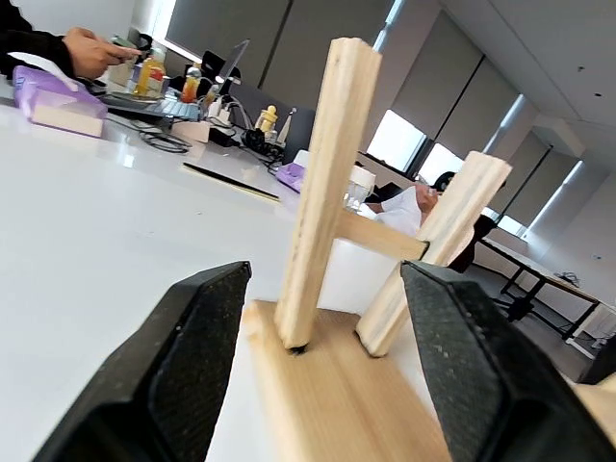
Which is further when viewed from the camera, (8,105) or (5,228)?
(8,105)

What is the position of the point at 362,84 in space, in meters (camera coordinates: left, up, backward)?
(-0.025, 0.093, -0.164)

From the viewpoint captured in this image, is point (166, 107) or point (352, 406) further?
point (166, 107)

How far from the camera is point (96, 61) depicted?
657mm

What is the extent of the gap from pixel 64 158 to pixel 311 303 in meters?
0.412

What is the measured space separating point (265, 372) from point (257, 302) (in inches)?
2.62

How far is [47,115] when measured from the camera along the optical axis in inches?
17.55

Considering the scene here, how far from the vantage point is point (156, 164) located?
539mm

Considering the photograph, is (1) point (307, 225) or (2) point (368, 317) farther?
(2) point (368, 317)

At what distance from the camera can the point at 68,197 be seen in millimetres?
317

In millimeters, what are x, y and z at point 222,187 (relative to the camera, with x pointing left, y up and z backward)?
(196, 129, -602)

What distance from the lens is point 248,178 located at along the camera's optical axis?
758mm

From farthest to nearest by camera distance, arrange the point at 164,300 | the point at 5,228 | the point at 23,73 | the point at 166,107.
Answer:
the point at 166,107 > the point at 23,73 > the point at 5,228 > the point at 164,300

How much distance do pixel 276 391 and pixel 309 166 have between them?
15.0cm

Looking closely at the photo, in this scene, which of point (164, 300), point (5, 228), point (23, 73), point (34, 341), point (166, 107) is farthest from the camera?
point (166, 107)

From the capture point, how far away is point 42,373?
16.1cm

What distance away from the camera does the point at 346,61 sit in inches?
6.21

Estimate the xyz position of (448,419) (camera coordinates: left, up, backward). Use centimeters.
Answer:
(-3.0, -4.0, -6.8)

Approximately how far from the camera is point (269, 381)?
0.204 meters

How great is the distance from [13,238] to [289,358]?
24.3cm

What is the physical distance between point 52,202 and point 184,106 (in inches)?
26.19

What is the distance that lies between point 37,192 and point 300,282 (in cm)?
30.6

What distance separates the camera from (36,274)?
215 millimetres
